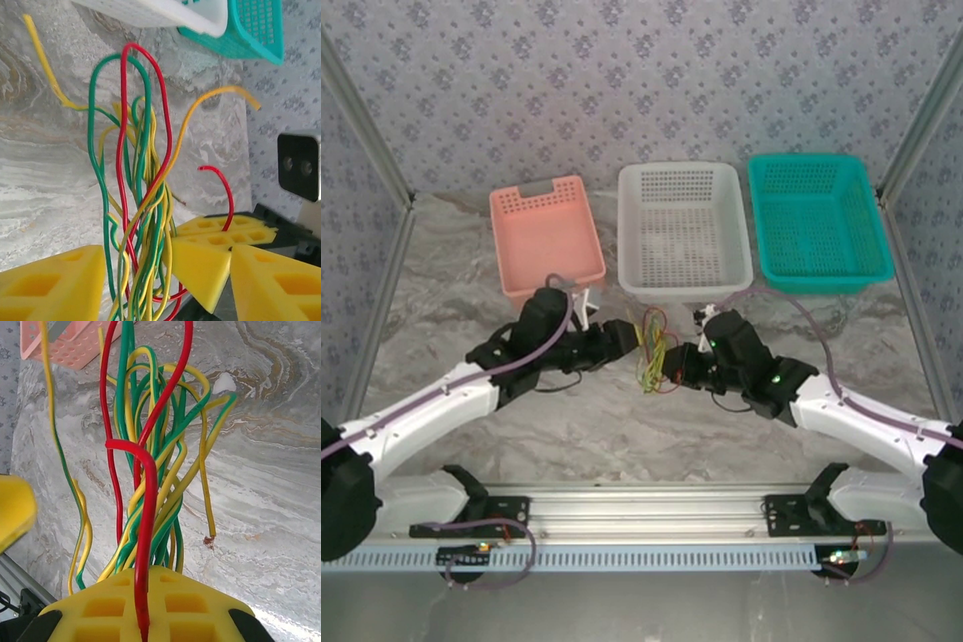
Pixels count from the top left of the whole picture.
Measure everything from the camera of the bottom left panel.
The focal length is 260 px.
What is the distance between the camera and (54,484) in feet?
1.38

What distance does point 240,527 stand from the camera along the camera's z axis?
0.21 m

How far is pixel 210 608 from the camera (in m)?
0.07

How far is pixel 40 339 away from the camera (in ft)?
0.95

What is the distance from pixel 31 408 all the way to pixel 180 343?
37.5 centimetres

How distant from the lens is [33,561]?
46.1 cm

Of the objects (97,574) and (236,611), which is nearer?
(236,611)

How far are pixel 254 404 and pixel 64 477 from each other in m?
0.30

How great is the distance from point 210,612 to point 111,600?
2.6cm

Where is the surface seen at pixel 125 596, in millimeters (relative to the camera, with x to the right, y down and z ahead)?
(-10, 31, 70)

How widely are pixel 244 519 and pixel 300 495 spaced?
0.04 m

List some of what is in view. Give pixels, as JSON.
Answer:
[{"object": "cables", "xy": [157, 454]}]

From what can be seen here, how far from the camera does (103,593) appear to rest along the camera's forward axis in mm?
71

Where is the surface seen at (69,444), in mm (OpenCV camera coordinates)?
(-140, -56, 393)

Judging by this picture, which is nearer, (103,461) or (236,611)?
(236,611)

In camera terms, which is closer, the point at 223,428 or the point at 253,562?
the point at 253,562

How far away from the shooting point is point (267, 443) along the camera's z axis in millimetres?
197

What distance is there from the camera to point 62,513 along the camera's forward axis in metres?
0.40
